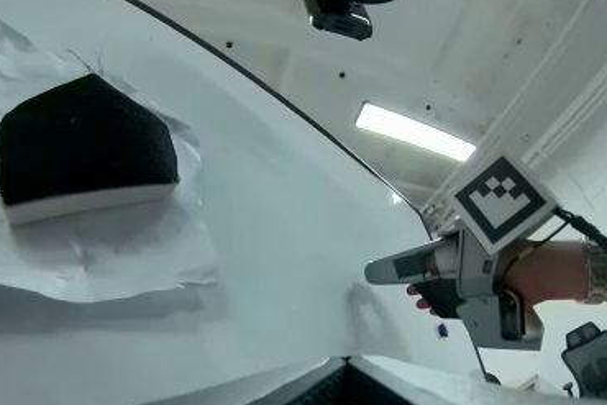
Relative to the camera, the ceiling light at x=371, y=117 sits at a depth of 171 centimetres.
